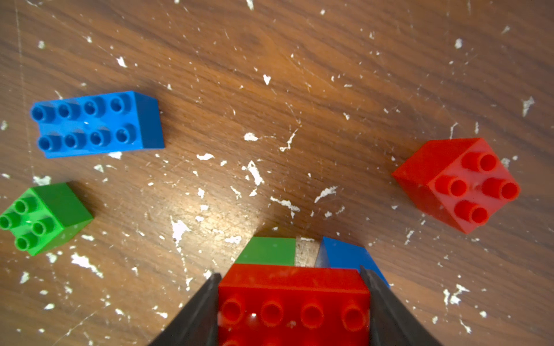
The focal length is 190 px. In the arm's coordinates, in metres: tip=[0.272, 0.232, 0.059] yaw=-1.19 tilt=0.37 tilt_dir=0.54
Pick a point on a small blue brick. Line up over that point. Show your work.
Small blue brick: pixel (106, 123)
Going straight down, the gripper lands at: (287, 285)
Gap right in the image ≈ -0.108 m
Gap up in the image ≈ 0.075 m
Image right, in the arm's axes = (cos(yaw), sin(yaw)) = (cos(-1.19), sin(-1.19)) = (0.372, -0.928)
Image up, in the arm's axes = (-sin(yaw), cos(yaw)) = (0.928, 0.372)
Move = gap right × image right + gap up × image up = -0.108 × (0.372, -0.928) + 0.075 × (0.928, 0.372) = (0.029, 0.128) m
Target = tip + move = (0.272, 0.232) + (0.029, 0.128) = (0.301, 0.360) m
Length of the move = √(0.029² + 0.128²) = 0.131 m
Lined up to begin with (within 0.02 m)? 0.131 ≥ 0.02, so no
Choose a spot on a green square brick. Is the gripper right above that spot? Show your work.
Green square brick: pixel (274, 251)
Going straight down, the gripper lands at: (287, 285)
Gap right in the image ≈ -0.009 m
Gap up in the image ≈ 0.006 m
Image right, in the arm's axes = (cos(yaw), sin(yaw)) = (cos(-1.19), sin(-1.19)) = (0.372, -0.928)
Image up, in the arm's axes = (-sin(yaw), cos(yaw)) = (0.928, 0.372)
Move = gap right × image right + gap up × image up = -0.009 × (0.372, -0.928) + 0.006 × (0.928, 0.372) = (0.002, 0.011) m
Target = tip + move = (0.272, 0.232) + (0.002, 0.011) = (0.274, 0.243) m
Length of the move = √(0.002² + 0.011²) = 0.011 m
Lined up (within 0.02 m)? 0.011 < 0.02, so yes
